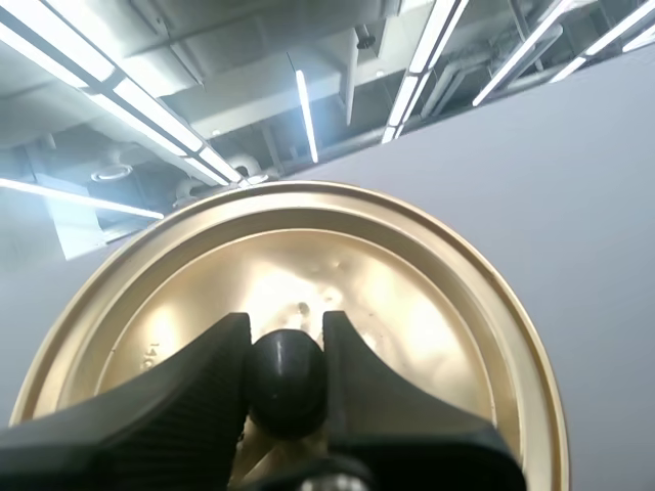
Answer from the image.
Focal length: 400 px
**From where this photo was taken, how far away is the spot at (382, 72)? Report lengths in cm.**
about 427.6 centimeters

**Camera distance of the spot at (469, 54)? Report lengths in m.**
about 4.446 meters

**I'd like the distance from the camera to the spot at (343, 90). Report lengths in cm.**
about 408.9 centimeters

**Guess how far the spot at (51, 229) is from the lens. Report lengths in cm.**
about 367.9 centimeters

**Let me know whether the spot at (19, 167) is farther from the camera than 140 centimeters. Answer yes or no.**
yes

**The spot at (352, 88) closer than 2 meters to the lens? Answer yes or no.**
no

